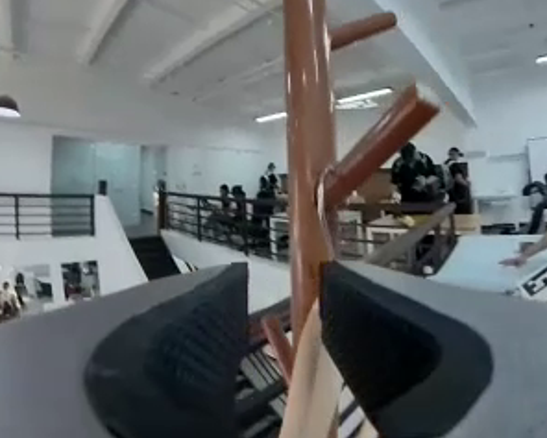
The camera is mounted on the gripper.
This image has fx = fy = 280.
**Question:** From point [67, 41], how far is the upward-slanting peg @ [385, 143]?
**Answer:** 20.1 ft

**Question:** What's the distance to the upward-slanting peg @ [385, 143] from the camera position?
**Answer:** 0.4 ft

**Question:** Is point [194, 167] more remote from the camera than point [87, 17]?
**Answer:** yes

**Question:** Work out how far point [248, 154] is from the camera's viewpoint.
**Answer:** 25.8 ft

